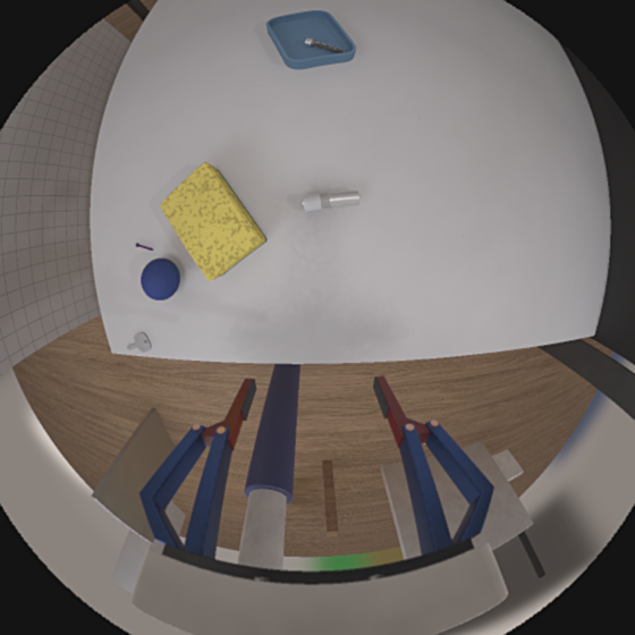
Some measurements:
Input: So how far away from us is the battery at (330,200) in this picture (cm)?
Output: 17.9 centimeters
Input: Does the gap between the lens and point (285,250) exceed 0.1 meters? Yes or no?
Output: Yes
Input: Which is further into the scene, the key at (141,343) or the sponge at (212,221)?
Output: The key
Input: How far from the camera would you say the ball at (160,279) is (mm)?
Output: 172 millimeters
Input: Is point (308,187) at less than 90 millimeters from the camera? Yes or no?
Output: No
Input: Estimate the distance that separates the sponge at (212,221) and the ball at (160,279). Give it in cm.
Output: 7.1 centimeters
